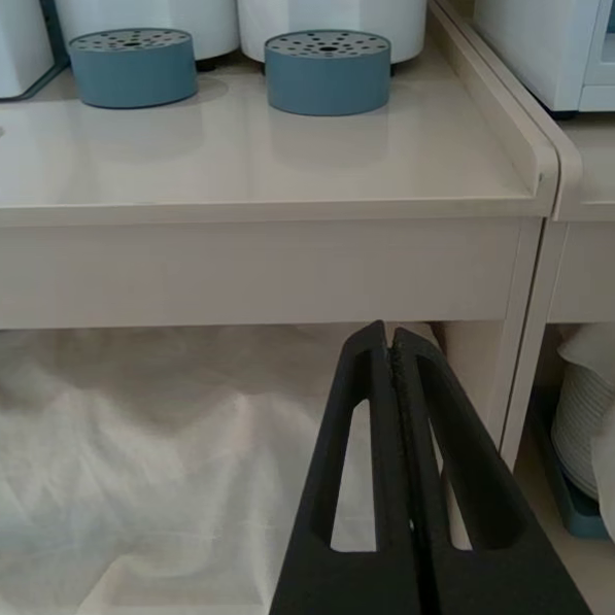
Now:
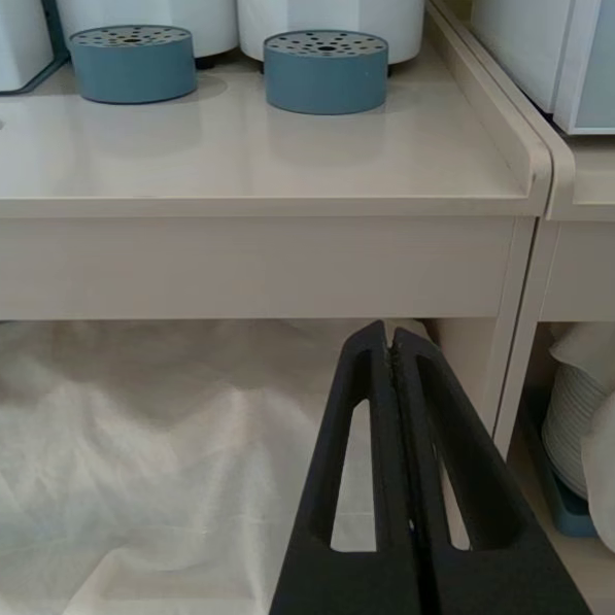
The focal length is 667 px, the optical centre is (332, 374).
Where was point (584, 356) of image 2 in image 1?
[593, 356]
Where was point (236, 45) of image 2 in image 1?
[237, 47]
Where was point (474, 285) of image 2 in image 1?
[481, 287]
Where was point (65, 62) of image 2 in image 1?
[65, 67]
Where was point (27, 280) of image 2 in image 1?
[29, 289]
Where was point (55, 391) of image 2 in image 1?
[59, 398]
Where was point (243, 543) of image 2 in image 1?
[251, 548]
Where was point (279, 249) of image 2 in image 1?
[283, 254]
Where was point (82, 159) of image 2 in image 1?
[83, 165]
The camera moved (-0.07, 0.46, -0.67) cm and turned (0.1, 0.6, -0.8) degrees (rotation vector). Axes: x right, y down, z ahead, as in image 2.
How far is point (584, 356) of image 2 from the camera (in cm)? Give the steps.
Same point in image 1: (593, 356)
Lens distortion: small
With the camera's turn undone = (593, 356) rotated by (-0.1, -0.6, 0.8) degrees = (585, 361)
Disparity in y = 361 - 356 = 5 px, too small to triangulate
Estimated depth ~ 76.8 cm
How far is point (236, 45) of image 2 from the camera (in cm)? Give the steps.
Same point in image 1: (237, 47)
Lens distortion: small
With the camera's turn undone = (237, 47) rotated by (-0.1, -0.6, 0.8) degrees = (235, 47)
Disparity in y = 47 - 45 = 2 px, too small to triangulate
Estimated depth ~ 75.7 cm
